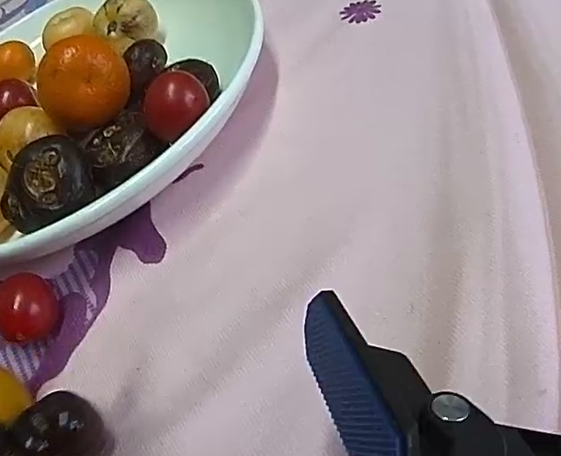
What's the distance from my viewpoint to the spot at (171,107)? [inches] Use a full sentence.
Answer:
From the lens, the spot at (171,107) is about 8.6 inches away.
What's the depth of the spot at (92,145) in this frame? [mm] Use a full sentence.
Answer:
In camera coordinates, the spot at (92,145) has a depth of 233 millimeters.
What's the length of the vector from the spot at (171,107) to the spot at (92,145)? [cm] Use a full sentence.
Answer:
The spot at (171,107) and the spot at (92,145) are 4.5 centimeters apart.
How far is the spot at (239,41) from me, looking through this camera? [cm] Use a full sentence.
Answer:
The spot at (239,41) has a depth from the camera of 27.0 centimeters.
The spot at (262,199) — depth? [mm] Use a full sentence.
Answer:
In this image, the depth of the spot at (262,199) is roughly 230 millimeters.
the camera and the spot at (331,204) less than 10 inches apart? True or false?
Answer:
True.
